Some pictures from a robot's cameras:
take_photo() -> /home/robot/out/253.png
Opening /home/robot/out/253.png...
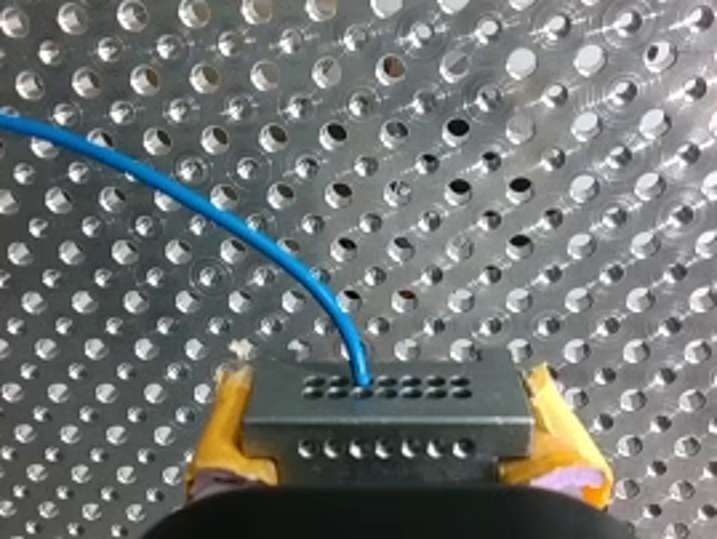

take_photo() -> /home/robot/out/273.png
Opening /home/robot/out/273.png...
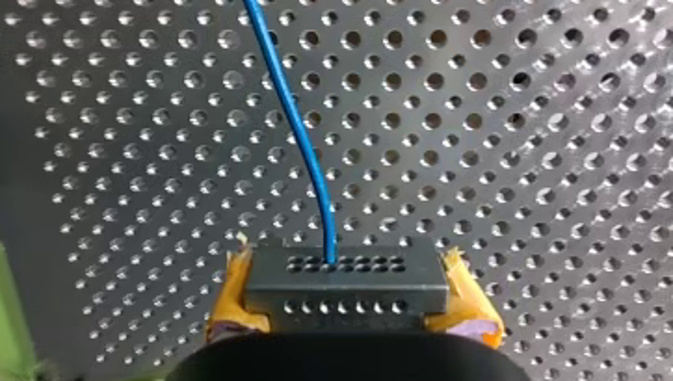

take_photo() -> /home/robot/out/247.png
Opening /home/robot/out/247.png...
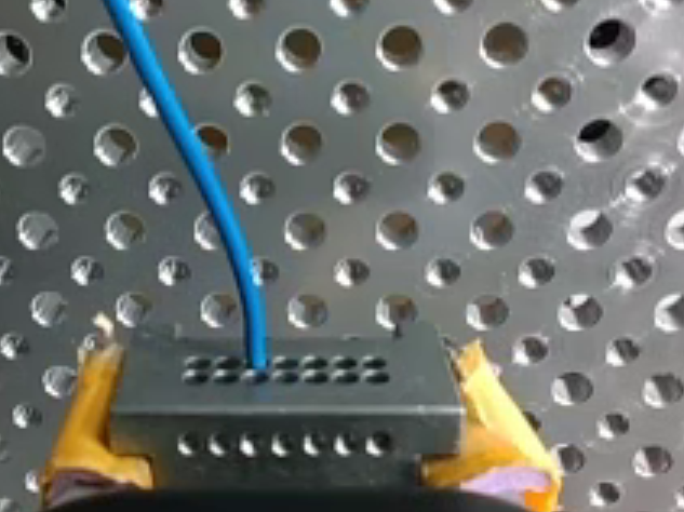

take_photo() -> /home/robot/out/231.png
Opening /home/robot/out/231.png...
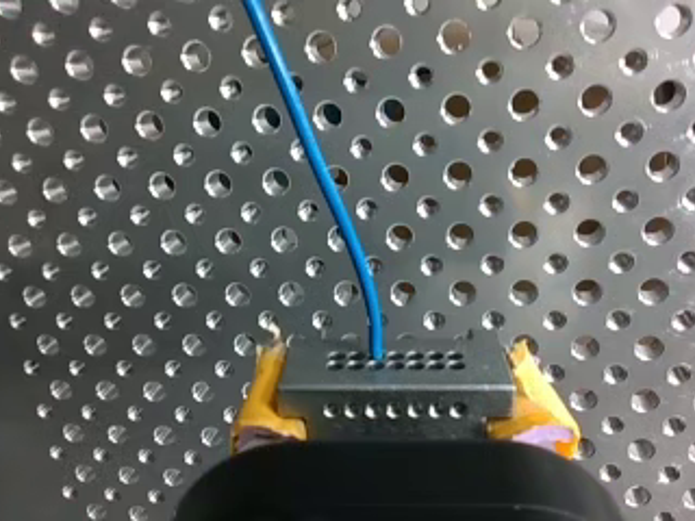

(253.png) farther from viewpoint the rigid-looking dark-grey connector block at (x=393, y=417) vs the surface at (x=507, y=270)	surface at (x=507, y=270)
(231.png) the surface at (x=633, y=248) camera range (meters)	0.201
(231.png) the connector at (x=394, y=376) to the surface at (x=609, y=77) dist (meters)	0.123
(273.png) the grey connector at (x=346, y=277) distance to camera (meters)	0.116
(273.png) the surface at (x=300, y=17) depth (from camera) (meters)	0.266
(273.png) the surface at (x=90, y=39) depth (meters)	0.283
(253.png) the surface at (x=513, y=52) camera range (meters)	0.243
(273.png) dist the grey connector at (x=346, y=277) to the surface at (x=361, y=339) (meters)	0.033
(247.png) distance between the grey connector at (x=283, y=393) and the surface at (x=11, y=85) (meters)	0.116
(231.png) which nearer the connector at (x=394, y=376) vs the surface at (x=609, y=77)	connector at (x=394, y=376)
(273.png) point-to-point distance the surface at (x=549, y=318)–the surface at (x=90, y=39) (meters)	0.291
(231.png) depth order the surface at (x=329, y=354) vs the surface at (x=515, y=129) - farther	surface at (x=515, y=129)
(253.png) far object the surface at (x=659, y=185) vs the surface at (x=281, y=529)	surface at (x=659, y=185)
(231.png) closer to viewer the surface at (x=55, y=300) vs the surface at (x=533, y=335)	surface at (x=533, y=335)
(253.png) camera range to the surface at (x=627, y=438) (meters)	0.296
